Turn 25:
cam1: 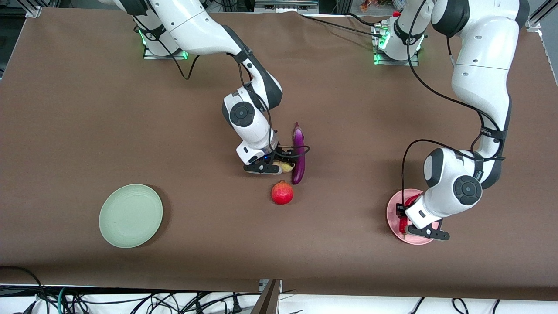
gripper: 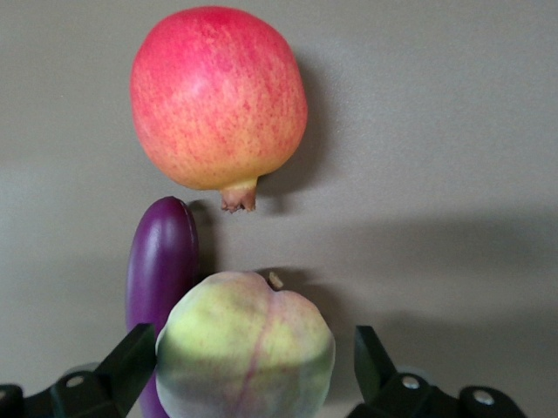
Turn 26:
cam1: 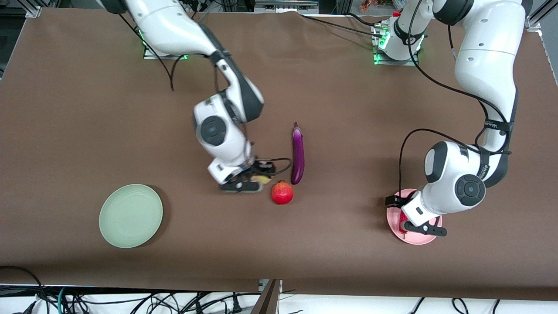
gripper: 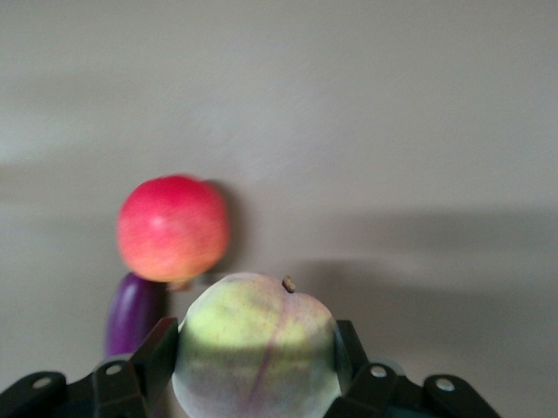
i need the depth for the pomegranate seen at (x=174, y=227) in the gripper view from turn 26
Along the camera's viewing axis, the pomegranate seen at (x=174, y=227) in the gripper view from turn 26 is 21.4 cm out.
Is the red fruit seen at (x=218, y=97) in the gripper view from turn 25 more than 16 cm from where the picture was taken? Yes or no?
no
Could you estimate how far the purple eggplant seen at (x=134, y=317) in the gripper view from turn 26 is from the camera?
The estimated depth of the purple eggplant seen at (x=134, y=317) in the gripper view from turn 26 from the camera is 26.3 cm.
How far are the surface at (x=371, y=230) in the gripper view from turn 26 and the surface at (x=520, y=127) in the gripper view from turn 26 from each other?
Measured in 3D, the distance from the surface at (x=371, y=230) in the gripper view from turn 26 to the surface at (x=520, y=127) in the gripper view from turn 26 is 12.1 cm.
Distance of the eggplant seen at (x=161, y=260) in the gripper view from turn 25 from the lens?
Looking through the camera, the eggplant seen at (x=161, y=260) in the gripper view from turn 25 is about 16.7 cm away.
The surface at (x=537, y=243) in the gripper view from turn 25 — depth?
The estimated depth of the surface at (x=537, y=243) in the gripper view from turn 25 from the camera is 15.2 cm.
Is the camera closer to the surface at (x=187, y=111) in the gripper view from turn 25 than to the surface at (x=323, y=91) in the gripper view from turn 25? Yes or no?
yes
